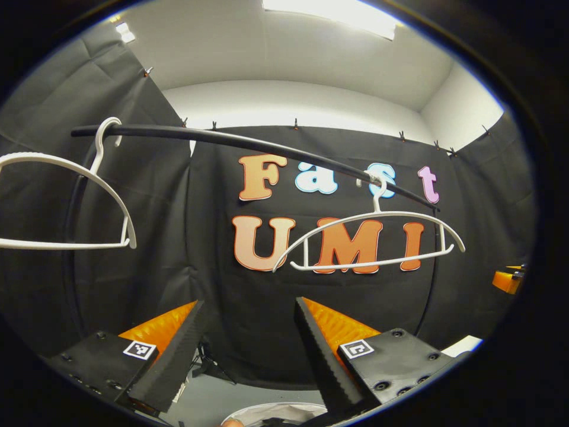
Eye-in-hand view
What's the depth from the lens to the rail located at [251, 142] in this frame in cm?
22.7 cm

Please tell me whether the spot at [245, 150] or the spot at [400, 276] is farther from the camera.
the spot at [245, 150]

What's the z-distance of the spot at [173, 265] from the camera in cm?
79.0 cm

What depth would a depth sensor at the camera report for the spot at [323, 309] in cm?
12.6 cm

